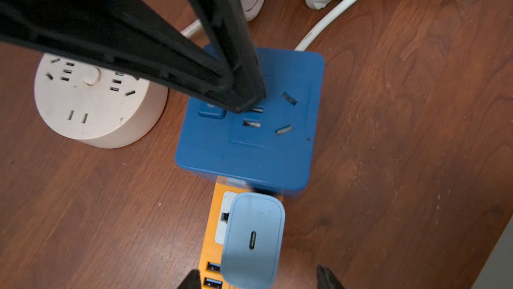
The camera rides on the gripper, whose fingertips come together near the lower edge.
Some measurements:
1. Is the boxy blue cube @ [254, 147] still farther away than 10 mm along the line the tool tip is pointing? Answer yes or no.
yes
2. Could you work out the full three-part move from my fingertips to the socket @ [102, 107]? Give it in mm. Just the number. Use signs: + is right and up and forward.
-127, +51, +101
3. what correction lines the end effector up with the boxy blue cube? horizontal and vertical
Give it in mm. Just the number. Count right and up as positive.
-5, +53
